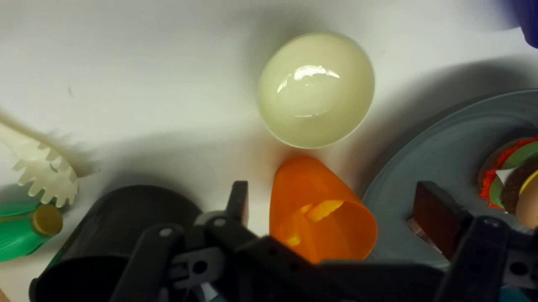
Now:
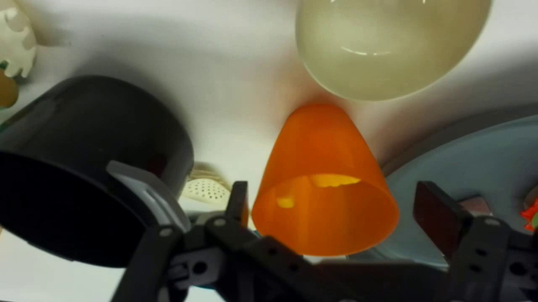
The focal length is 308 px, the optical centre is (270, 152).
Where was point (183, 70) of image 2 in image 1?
[187, 164]
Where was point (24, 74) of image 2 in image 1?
[71, 202]
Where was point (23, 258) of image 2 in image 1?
out of view
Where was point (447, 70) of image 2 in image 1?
[367, 110]
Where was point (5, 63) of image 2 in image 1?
[54, 199]
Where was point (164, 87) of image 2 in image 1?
[175, 181]
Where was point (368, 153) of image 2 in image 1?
[339, 182]
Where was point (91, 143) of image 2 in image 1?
[137, 234]
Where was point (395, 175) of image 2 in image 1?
[370, 194]
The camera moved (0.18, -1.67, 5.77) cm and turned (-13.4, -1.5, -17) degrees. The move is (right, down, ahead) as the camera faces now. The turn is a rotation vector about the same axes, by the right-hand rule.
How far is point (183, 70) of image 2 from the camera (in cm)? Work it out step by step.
Same point in image 1: (187, 164)
Lens distortion: small
Corrected for the turn = (187, 164) rotated by (13.4, 1.5, 17) degrees = (204, 68)
Shift in x = 204 - 183 = 21 px
Pixels from centre = 204 - 270 = -66 px
Depth = (focal length × move right - pixels from centre × move ahead) / shift = (308 × 0.18 - (-66) × 5.77) / 21 = (55.44 - (-380.82)) / 21 = 436.26 / 21 = 20.8 cm
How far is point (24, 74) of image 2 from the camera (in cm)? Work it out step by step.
Same point in image 1: (71, 202)
Lens distortion: small
Corrected for the turn = (71, 202) rotated by (13.4, 1.5, 17) degrees = (85, 71)
Shift in x = 85 - 24 = 61 px
Pixels from centre = 85 - 270 = -185 px
Depth = (focal length × move right - pixels from centre × move ahead) / shift = (308 × 0.18 - (-185) × 5.77) / 61 = (55.44 - (-1067.45)) / 61 = 1122.89 / 61 = 18.4 cm
